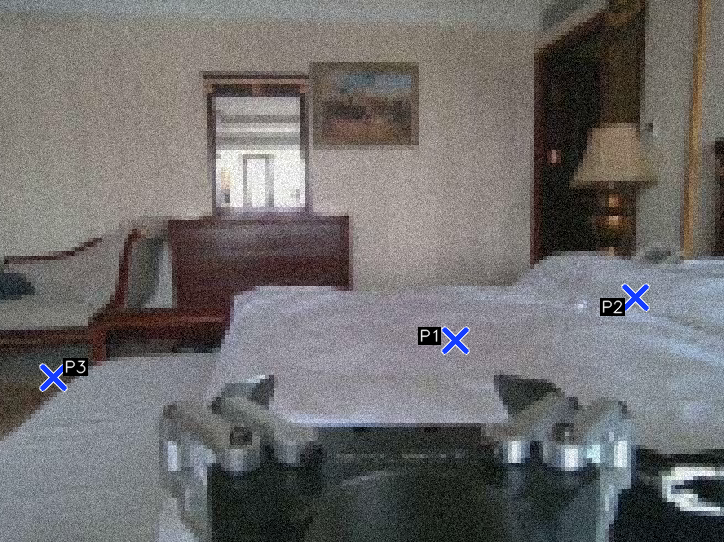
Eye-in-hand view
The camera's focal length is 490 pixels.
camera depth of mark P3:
2.71 m
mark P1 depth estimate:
1.06 m
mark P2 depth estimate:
1.36 m
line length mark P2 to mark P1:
0.64 m
